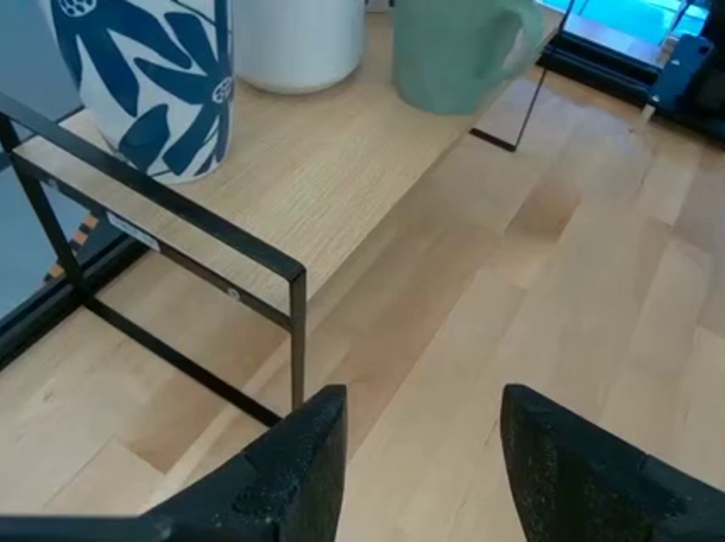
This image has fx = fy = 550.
Input: How far do the arm's fingertips sit from the teal green ceramic mug?
Output: 28.2 centimeters
